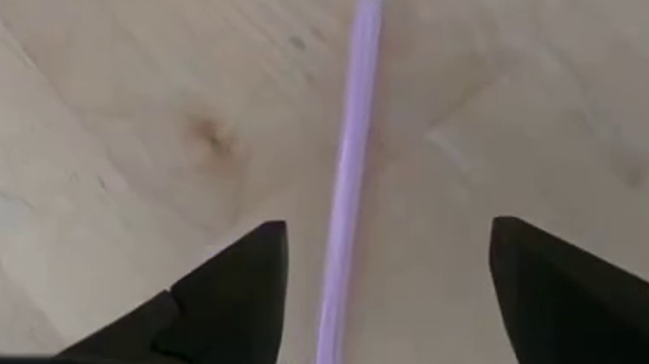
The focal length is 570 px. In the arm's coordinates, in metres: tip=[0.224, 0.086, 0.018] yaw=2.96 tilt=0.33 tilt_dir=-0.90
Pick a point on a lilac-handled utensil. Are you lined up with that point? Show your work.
Lilac-handled utensil: at (352, 177)
Where the gripper would land: (405, 206)
Error right in the image ≈ -0.013 m
Error up in the image ≈ 0.006 m
Image right, in the arm's axes = (cos(yaw), sin(yaw)) = (cos(2.96), sin(2.96)) = (-0.984, 0.181)
Image up, in the arm's axes = (-sin(yaw), cos(yaw)) = (-0.181, -0.984)
Move = error right × image right + error up × image up = -0.013 × (-0.984, 0.181) + 0.006 × (-0.181, -0.984) = (0.012, -0.008) m
Goal = tip + move = (0.224, 0.086) + (0.012, -0.008) = (0.236, 0.078) m
Distance to move = √(0.012² + (-0.008)²) = 0.014 m
Lined up (within 0.02 m)? 0.014 < 0.02, so yes
